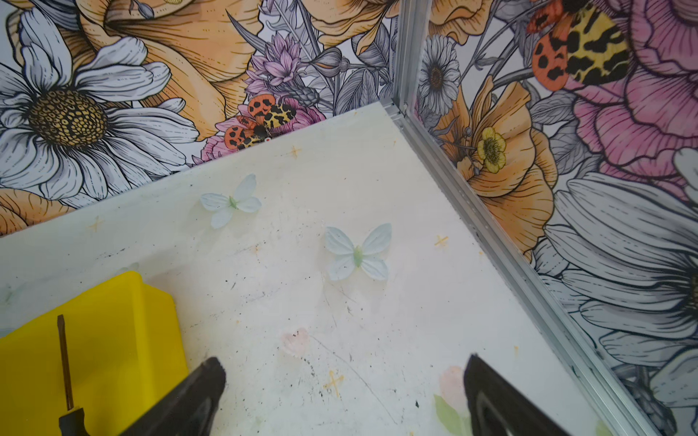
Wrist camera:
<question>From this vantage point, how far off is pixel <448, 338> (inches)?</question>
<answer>Roughly 11.8 inches from the viewpoint.</answer>
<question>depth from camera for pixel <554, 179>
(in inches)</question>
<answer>Depth: 11.6 inches.</answer>
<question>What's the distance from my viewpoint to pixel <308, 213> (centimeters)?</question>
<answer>About 40.4 centimeters.</answer>
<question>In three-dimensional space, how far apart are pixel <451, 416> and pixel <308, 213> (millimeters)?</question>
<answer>Approximately 310 millimeters.</answer>
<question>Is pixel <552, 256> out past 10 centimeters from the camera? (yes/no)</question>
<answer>Yes.</answer>
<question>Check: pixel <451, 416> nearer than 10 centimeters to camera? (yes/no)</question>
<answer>No.</answer>
